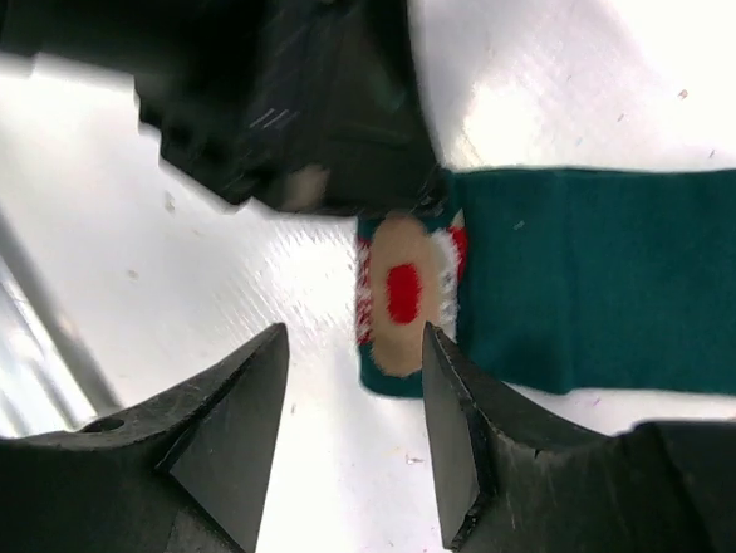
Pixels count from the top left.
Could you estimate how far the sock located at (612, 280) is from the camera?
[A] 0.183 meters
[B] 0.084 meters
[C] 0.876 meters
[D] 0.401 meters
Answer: [A]
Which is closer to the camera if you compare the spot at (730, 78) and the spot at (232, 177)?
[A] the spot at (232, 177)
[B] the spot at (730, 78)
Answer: [A]
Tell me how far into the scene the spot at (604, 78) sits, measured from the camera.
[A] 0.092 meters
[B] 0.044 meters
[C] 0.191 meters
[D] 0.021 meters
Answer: [C]
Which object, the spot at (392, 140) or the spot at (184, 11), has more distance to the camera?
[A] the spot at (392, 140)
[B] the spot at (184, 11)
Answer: [A]
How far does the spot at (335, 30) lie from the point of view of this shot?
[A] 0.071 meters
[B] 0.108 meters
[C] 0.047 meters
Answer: [B]
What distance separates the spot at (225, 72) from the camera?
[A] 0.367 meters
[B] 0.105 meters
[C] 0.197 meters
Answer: [B]
